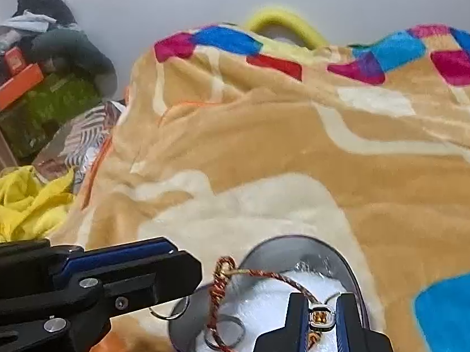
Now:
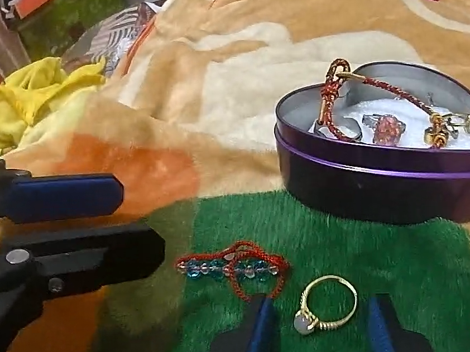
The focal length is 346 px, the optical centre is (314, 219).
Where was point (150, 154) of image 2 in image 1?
hidden
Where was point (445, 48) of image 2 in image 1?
[360, 182]
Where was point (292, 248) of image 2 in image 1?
out of view
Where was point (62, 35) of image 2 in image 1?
[39, 129]
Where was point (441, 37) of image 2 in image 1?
[357, 167]
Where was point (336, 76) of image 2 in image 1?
[222, 274]
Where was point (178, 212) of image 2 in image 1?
out of view
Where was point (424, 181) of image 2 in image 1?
out of view
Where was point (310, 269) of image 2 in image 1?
out of view
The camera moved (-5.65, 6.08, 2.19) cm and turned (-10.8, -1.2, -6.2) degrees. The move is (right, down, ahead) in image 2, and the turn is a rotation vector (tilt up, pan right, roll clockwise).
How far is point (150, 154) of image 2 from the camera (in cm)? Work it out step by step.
Match in image 1: hidden, so can't triangulate
Depth ≈ 18.3 cm
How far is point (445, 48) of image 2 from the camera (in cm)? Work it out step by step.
Match in image 1: (360, 182)
Lens distortion: too large to triangulate
Depth ≈ 23.4 cm
